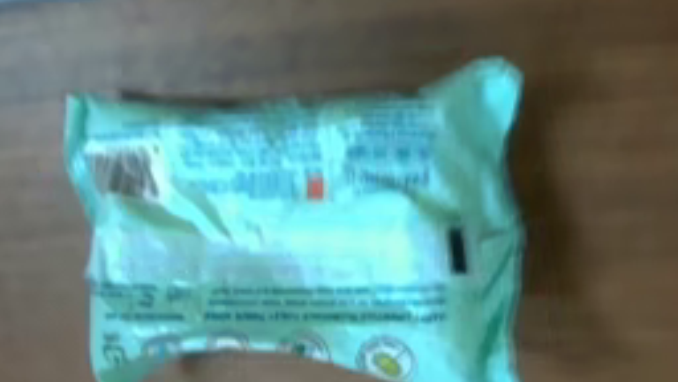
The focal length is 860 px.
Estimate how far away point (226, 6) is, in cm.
23.8
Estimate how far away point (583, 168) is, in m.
0.21
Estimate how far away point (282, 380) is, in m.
0.24
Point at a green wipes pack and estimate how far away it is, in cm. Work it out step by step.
Position in the image: (308, 229)
Edge pixels: (95, 242), (524, 235)
Size in pixels = sqrt((524 - 95)^2 + (242 - 235)^2) = 429 px
Real size ≈ 10.8 cm
Distance = focal length * real size / size in pixels = 860 * 10.8 / 429 = 21.7 cm
